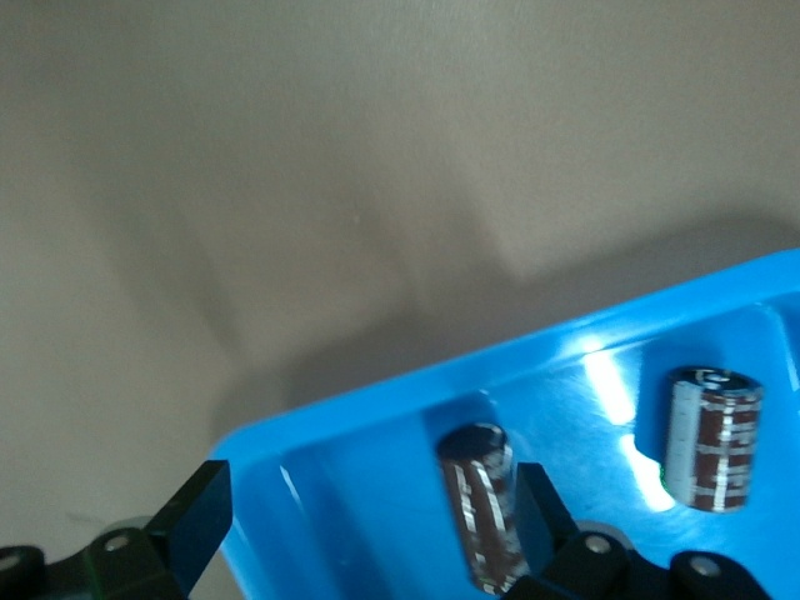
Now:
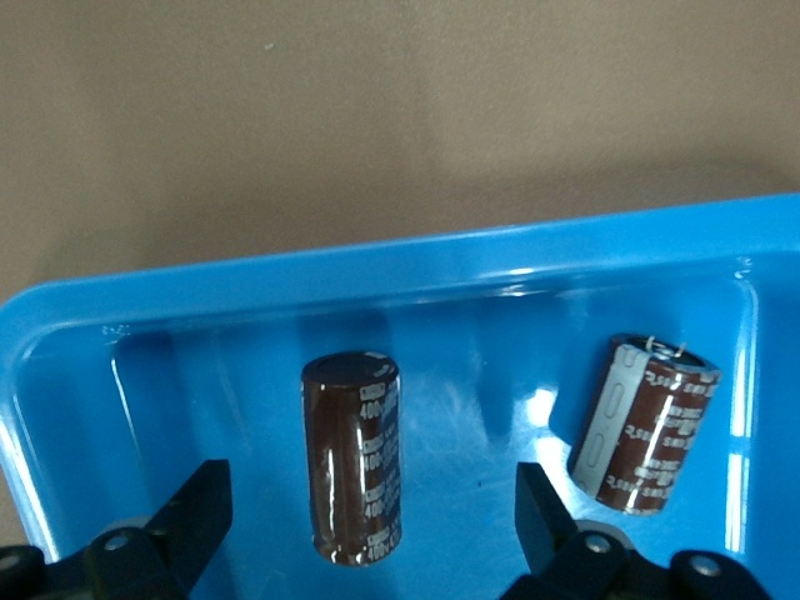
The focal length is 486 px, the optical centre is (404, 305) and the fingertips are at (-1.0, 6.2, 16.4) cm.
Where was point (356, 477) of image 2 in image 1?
[495, 525]
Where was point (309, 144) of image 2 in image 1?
[402, 281]
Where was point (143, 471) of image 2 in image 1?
[319, 546]
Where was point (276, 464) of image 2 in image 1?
[424, 522]
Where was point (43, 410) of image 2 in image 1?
[246, 514]
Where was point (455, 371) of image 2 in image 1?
[549, 423]
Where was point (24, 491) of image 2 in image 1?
[243, 575]
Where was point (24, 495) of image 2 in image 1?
[243, 578]
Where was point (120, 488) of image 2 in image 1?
[305, 561]
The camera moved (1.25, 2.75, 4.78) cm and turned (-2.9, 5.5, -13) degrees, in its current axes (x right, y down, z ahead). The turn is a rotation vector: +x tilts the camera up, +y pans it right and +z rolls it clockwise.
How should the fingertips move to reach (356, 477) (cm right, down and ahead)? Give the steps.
Match in image 1: (495, 525)
Lens distortion: small
Without the rotation = (495, 525) rotated by (2.9, -5.5, 13) degrees = (399, 504)
Shift in x = 399 − 356 = 43 px
Pixels from centre = 399 − 404 = -5 px
Depth = (focal length × move right − pixels from centre × move ahead) / shift = (486 × 1.25 − (-5) × 4.78) / 43 = (607.5 − (-23.9)) / 43 = 631.4 / 43 = 14.7 cm
Right of the camera = (x − centre x) × depth / focal length = (356 − 404) × 14.7 / 486 = -1.5 cm
Down from the camera = (y − centre y) × depth / focal length = (477 − 305) × 14.7 / 486 = 5.2 cm
Offset = (right, down, depth) − fingertips = (-1.5, 5.2, 14.7) − (-1.0, 6.2, 16.4) = (-0.5, -1.0, -1.7) cm
If I closed now, would that point be between the fingertips? maybe
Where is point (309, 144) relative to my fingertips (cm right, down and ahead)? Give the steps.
Match in image 1: (402, 281)
Lens distortion: small
Without the rotation = (402, 281) rotated by (2.9, -5.5, 13) degrees = (364, 251)
Shift in y = 251 − 144 = 107 px
Pixels from centre = 251 − 305 = -54 px
Depth = (focal length × move down − pixels from centre × move ahead) / shift = (486 × 2.75 − (-54) × 4.78) / 107 = (1336.5 − (-258.12)) / 107 = 1594.62 / 107 = 14.9 cm
Right of the camera = (x − centre x) × depth / focal length = (309 − 404) × 14.9 / 486 = -2.9 cm
Down from the camera = (y − centre y) × depth / focal length = (144 − 305) × 14.9 / 486 = -4.9 cm
Offset = (right, down, depth) − fingertips = (-2.9, -4.9, 14.9) − (-1.0, 6.2, 16.4) = (-1.9, -11.1, -1.5) cm
If I closed now, would that point be between the fingertips? no
